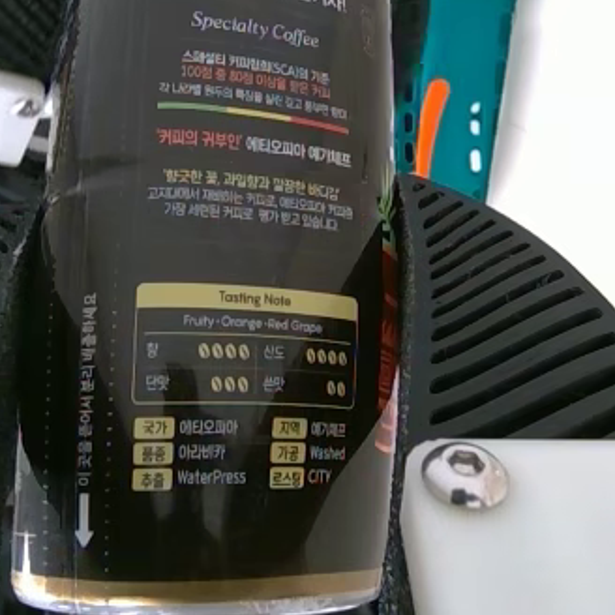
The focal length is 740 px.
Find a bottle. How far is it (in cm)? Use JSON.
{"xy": [205, 477], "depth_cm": 9.2}
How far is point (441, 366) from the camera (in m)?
0.084
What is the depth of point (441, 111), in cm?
51.9
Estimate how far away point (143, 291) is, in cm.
9.6
